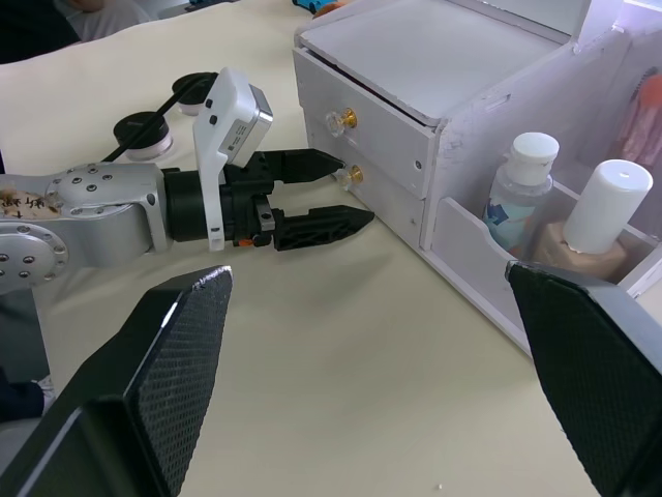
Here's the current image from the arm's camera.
**How far off is the organizer from whoever took this picture, in mm? Answer in JSON.**
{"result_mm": 247}

**how long is the thing, the white round cap at <619, 183>
(Unit: mm) Answer in JSON.**
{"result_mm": 49}

**Planning a pinch grasp: is the white round cap at <619, 183> narrower than the 60 mm finger gap? Answer in JSON.**
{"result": true}

**I'd like the distance from the camera to the beige bottle. (Unit: mm) Answer in JSON.**
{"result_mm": 209}

